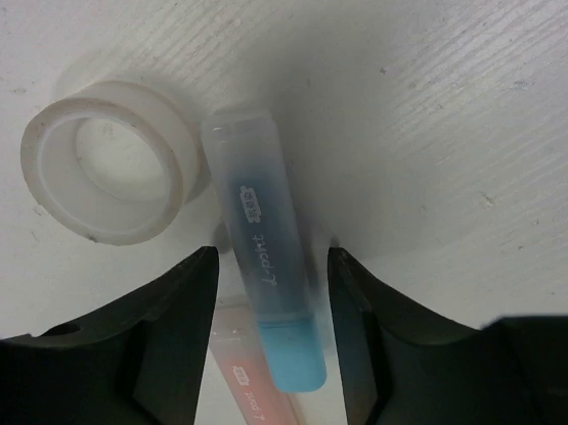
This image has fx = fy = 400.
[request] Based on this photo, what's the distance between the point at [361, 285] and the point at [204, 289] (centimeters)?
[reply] Around 5.0 centimeters, point to point.
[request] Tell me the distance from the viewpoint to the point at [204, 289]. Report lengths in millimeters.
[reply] It's roughly 124 millimeters from the lens.
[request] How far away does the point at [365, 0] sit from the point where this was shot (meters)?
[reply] It's roughly 0.106 meters from the lens.
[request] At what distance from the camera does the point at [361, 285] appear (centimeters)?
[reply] About 10.2 centimeters from the camera.
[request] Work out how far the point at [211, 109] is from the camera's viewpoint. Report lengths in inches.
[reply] Close to 5.0 inches.
